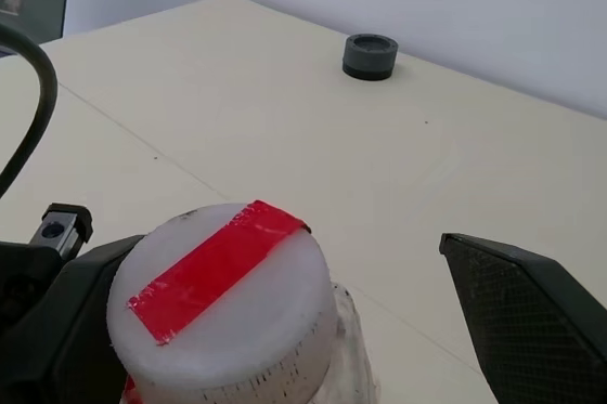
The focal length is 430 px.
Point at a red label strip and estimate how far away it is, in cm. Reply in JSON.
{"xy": [177, 297], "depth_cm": 7.1}
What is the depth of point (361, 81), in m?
0.516
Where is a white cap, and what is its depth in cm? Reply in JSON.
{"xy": [240, 373], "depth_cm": 6.4}
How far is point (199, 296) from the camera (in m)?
0.071
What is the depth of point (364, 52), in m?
0.502
